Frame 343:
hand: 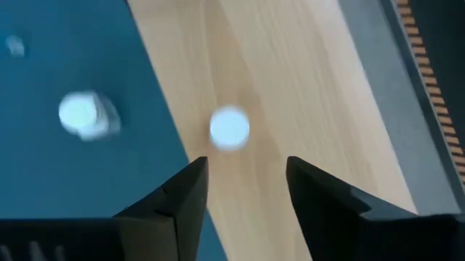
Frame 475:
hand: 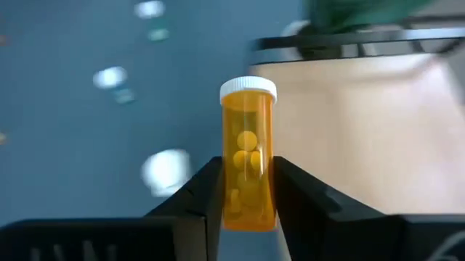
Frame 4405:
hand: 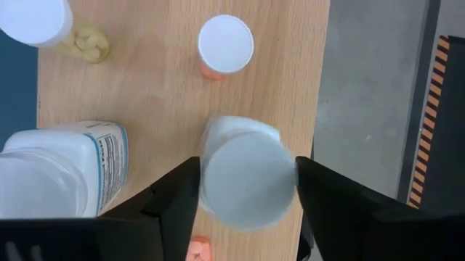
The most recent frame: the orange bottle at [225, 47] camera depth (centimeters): 10.8
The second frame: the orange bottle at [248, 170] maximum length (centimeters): 5.7
